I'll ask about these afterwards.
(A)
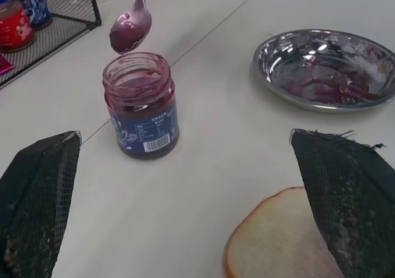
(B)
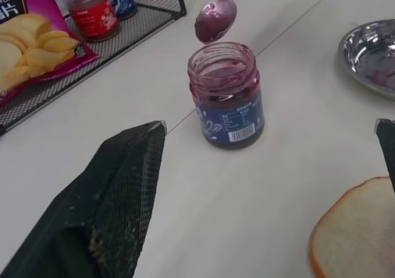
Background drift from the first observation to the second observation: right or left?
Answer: right
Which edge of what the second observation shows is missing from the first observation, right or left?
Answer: left
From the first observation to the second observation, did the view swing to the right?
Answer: no
